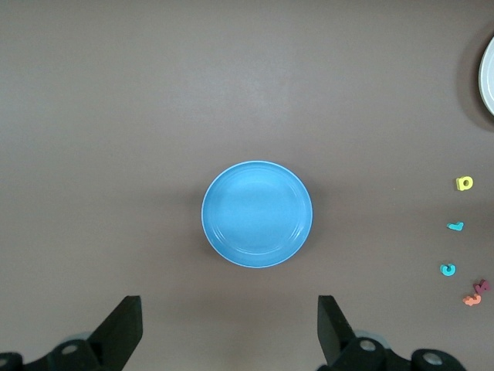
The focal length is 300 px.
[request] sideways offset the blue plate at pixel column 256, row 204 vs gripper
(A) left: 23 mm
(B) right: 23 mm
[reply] B
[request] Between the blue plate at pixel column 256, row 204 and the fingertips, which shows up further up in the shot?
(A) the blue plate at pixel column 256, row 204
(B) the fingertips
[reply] A
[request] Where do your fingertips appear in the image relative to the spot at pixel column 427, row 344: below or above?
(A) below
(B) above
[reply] B
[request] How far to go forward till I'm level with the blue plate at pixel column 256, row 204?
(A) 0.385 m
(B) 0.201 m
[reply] A
